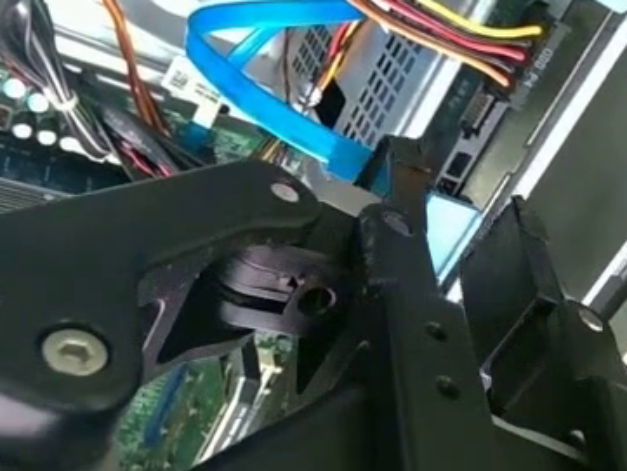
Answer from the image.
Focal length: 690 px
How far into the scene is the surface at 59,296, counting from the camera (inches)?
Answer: Around 2.9 inches.
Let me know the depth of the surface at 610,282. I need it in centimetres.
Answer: I'd estimate 21.4 centimetres.
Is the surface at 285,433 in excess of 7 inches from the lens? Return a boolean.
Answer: false
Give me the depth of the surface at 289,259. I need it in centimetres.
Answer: I'd estimate 11.2 centimetres.
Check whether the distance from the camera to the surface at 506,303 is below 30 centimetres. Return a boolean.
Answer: true
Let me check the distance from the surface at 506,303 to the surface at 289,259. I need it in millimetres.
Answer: Close to 44 millimetres.
